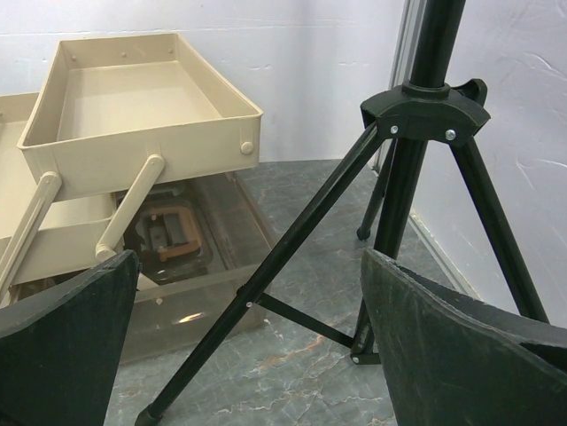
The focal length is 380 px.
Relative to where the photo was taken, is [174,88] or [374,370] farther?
[174,88]

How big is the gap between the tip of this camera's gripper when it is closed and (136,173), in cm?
15.7

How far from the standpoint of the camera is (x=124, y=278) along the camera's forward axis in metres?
0.131

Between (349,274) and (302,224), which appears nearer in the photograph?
(302,224)

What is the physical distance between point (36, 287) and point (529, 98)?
518 millimetres

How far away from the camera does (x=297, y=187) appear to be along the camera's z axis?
0.652 m

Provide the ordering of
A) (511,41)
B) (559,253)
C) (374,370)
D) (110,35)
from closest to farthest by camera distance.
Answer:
(374,370)
(559,253)
(511,41)
(110,35)

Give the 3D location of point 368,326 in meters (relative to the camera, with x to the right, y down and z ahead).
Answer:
(0.072, 0.097, 0.333)

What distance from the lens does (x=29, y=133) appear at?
249 millimetres

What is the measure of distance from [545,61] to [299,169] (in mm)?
387

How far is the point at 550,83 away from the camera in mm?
400

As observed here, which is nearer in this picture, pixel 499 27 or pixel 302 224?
pixel 302 224

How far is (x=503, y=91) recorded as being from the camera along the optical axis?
1.509 feet

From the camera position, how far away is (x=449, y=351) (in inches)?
3.38

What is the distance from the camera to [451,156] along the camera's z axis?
0.563 metres

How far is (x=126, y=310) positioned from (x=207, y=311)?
223 mm

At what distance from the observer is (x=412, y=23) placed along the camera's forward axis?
24.43 inches

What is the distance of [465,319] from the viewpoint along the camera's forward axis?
8.3 centimetres

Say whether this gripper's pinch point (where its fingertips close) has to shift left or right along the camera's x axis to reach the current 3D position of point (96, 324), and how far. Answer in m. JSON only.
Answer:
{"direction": "left", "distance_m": 0.040}

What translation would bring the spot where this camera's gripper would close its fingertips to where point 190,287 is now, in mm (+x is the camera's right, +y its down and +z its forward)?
(-65, 45, 170)

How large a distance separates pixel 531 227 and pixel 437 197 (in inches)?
6.59

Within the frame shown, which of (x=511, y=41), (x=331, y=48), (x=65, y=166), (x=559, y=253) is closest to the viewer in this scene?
(x=65, y=166)

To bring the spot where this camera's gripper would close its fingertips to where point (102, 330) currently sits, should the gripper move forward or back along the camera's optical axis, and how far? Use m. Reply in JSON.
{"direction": "back", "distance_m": 0.038}

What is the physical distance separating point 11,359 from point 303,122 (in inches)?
26.32

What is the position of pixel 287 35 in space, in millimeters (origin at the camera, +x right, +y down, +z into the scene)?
(5, -286, 619)

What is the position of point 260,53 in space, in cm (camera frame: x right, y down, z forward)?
(-3.8, -26.1, 62.7)

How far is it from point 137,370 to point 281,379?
0.139m
